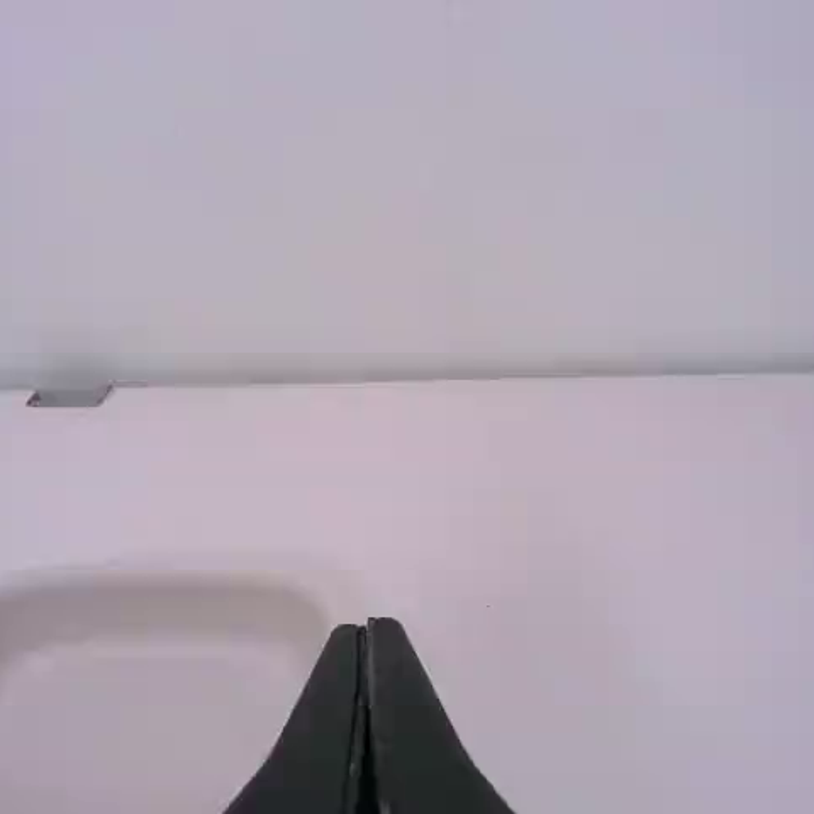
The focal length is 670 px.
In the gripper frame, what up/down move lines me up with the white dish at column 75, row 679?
Down 18.2cm
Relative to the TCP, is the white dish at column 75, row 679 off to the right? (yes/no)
No
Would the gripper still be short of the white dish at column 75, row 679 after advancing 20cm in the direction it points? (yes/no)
No
